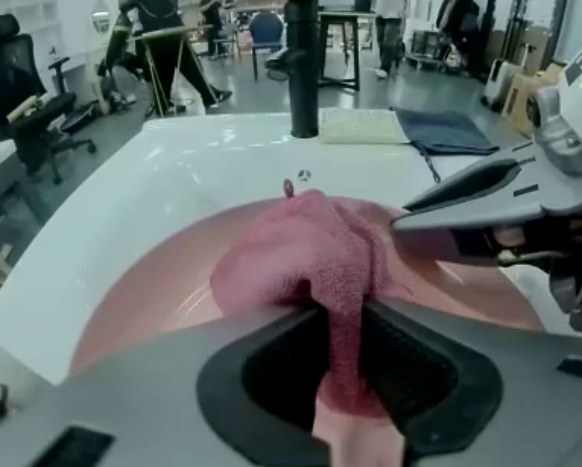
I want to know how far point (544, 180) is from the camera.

About 73mm.

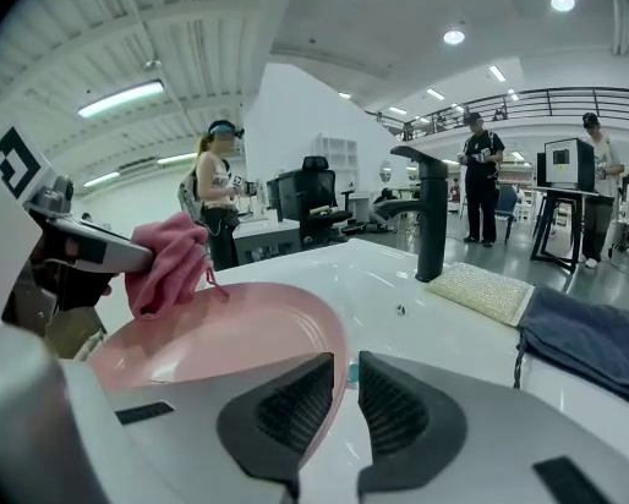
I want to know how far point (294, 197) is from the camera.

About 2277mm.

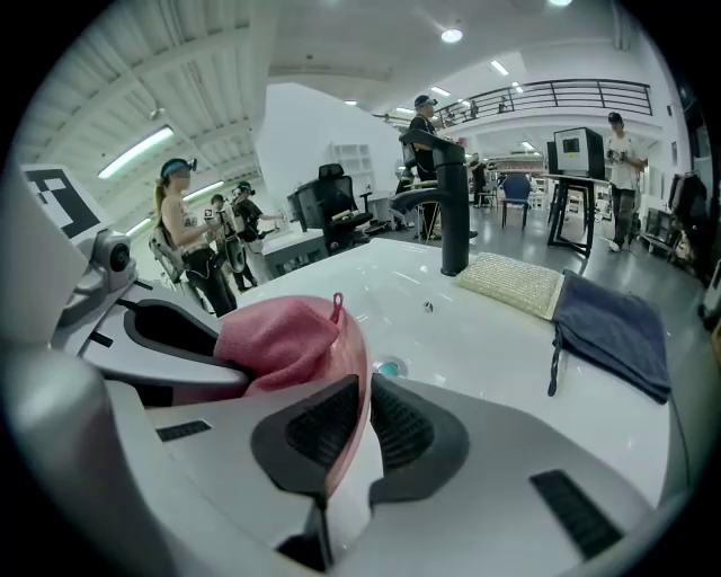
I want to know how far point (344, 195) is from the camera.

About 2084mm.

